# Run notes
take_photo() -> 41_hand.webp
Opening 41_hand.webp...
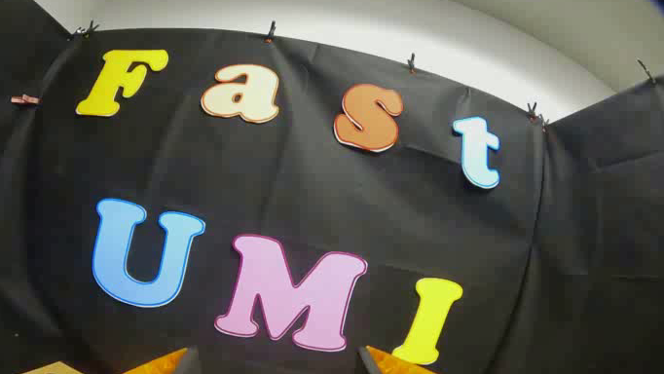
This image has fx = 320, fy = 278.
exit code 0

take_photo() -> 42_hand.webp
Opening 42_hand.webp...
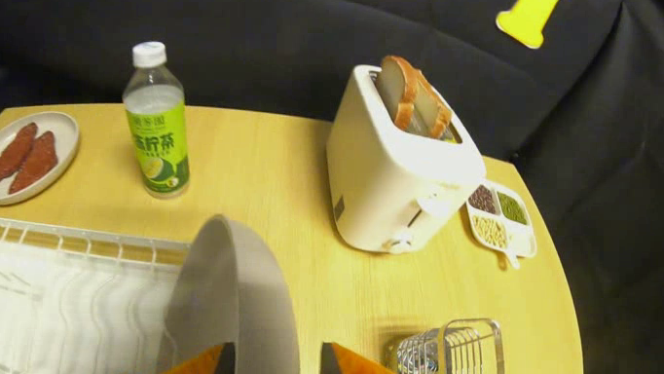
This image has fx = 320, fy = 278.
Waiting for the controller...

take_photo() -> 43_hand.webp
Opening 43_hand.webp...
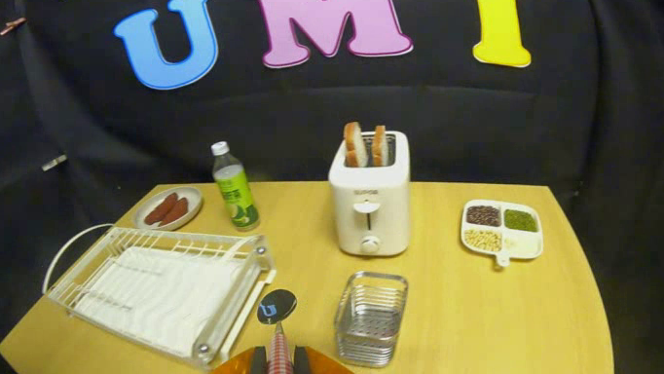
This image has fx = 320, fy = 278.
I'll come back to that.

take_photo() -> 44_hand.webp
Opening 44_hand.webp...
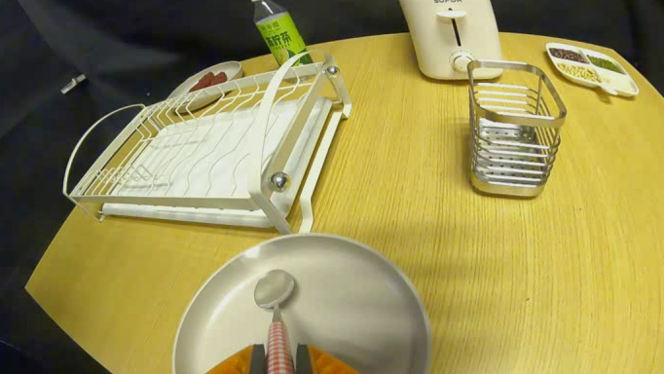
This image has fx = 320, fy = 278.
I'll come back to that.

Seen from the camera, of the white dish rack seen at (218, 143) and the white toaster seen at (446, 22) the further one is the white dish rack.
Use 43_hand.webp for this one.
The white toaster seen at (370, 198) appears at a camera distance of 45.3 centimetres.
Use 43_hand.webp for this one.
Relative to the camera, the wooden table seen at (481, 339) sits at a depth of 33.4 centimetres.
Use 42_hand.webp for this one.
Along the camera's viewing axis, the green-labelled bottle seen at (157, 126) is 26.2 centimetres out.
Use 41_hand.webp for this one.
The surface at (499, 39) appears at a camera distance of 132.4 centimetres.
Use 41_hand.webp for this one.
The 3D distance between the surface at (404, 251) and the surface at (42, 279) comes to 110.4 centimetres.
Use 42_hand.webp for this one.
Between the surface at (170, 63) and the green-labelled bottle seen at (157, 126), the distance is 28.2 centimetres.
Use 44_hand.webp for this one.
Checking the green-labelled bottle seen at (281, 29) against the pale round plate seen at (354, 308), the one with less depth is the pale round plate.
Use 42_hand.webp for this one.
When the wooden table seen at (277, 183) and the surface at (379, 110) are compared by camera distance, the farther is the wooden table seen at (277, 183).
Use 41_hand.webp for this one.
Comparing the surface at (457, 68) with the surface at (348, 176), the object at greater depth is the surface at (457, 68).
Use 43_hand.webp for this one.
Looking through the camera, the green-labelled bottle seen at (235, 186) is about 57.7 centimetres away.
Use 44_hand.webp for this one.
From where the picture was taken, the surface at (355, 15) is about 63.6 centimetres away.
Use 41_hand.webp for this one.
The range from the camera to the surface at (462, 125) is 102.6 centimetres.
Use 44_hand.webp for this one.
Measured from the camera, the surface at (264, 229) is 30.7 centimetres away.
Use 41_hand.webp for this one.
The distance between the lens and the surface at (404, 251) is 84.0 centimetres.
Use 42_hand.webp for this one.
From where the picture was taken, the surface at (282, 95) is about 55.3 centimetres away.
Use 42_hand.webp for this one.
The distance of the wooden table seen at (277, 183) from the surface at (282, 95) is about 23.7 centimetres.
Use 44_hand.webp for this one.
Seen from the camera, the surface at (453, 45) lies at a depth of 34.8 centimetres.
